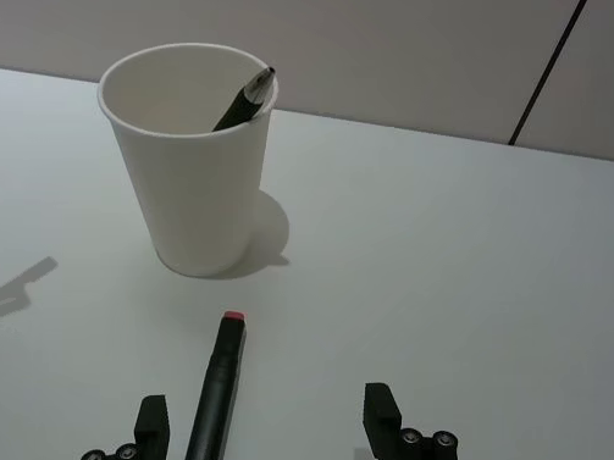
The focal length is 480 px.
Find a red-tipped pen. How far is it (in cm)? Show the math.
Location: (213, 410)
Endpoints: (195, 416), (230, 424)
Apparent span = √((230 − 195)² + (424 − 416)²) = 36 px
True span ≈ 1.7 cm
Depth = focal length × true span ÷ apparent span = 480 × 1.7 ÷ 36 = 22.7 cm
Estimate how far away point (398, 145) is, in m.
0.388
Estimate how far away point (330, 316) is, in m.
0.287
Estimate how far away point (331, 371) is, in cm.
26.3
